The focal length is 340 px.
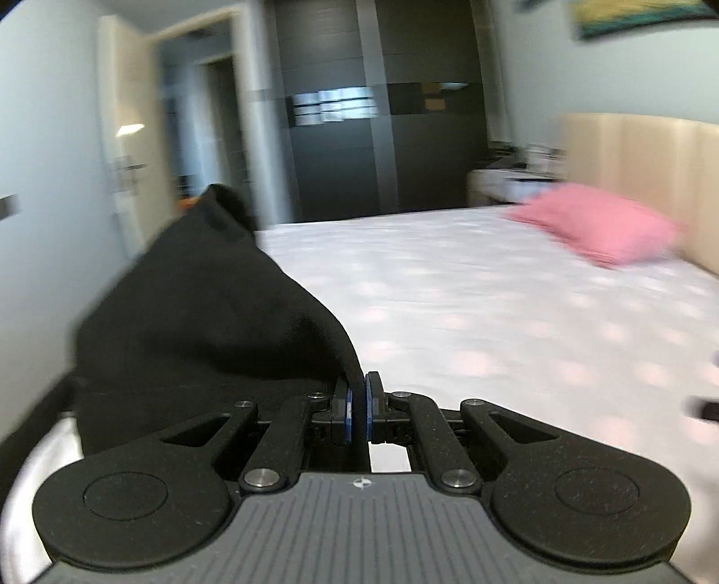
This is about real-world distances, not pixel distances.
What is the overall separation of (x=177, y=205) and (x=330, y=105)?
141.5cm

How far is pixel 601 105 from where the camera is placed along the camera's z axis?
45.91 inches

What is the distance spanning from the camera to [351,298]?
2.623 feet

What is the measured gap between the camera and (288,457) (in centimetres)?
6.7

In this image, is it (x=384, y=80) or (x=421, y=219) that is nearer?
(x=421, y=219)

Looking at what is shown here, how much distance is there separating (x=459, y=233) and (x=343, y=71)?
171.2 centimetres

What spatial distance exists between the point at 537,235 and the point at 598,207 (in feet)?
0.88

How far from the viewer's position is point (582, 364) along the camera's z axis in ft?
1.58

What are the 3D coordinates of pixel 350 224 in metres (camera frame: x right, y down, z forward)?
(-0.053, -0.330, 1.467)

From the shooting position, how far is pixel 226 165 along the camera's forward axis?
10.800 feet

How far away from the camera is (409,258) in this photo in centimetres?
101.0

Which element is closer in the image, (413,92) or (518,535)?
(518,535)

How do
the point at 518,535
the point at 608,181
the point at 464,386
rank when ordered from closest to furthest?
the point at 518,535 < the point at 464,386 < the point at 608,181

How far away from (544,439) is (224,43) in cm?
394.6

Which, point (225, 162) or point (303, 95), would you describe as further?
point (225, 162)

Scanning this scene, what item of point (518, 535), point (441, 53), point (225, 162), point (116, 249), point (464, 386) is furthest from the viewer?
point (225, 162)

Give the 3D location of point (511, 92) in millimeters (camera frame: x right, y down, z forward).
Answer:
(1117, -1551, 2000)

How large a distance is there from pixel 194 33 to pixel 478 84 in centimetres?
278.6

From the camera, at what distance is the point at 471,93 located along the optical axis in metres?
2.11

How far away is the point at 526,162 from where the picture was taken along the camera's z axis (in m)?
1.91

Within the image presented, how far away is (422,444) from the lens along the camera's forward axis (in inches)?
2.87

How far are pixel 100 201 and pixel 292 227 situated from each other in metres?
1.18

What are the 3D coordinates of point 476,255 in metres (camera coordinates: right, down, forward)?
(0.347, -0.131, 0.979)
